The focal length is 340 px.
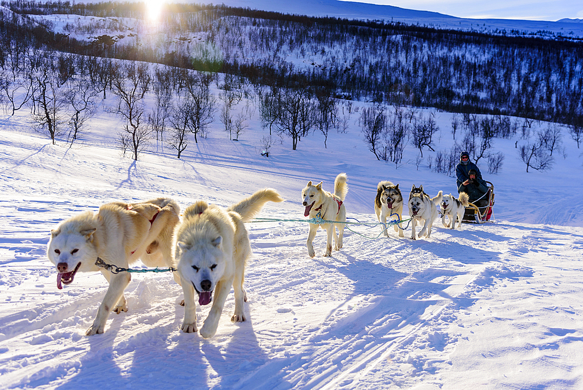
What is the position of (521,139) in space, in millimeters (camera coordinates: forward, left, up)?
(46344, -31533, 7634)

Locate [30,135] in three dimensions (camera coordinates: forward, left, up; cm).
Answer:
(2269, 1751, 397)

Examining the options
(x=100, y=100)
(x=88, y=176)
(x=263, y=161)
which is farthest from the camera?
(x=100, y=100)

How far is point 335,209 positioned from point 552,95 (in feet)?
284

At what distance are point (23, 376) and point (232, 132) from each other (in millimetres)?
38445

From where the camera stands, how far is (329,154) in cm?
3450

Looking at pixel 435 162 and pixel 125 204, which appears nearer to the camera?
pixel 125 204

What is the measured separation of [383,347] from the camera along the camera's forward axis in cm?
275

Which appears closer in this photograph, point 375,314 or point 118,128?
point 375,314

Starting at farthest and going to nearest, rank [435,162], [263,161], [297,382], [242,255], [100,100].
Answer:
1. [100,100]
2. [435,162]
3. [263,161]
4. [242,255]
5. [297,382]

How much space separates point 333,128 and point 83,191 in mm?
39864

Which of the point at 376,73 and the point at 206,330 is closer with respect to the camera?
the point at 206,330

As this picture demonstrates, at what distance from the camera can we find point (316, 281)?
14.2ft

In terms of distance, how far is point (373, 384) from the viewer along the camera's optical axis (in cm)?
230

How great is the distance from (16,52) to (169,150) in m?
41.9

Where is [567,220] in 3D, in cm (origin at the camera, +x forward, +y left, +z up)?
(1484, -1212, -111)

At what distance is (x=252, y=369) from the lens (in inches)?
97.7

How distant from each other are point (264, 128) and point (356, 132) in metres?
12.7

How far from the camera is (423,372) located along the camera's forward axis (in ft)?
7.84

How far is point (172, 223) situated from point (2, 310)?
161 centimetres

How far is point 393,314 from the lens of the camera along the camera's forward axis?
3346 mm

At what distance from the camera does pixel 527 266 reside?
508cm

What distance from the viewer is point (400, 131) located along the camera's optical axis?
40094 millimetres
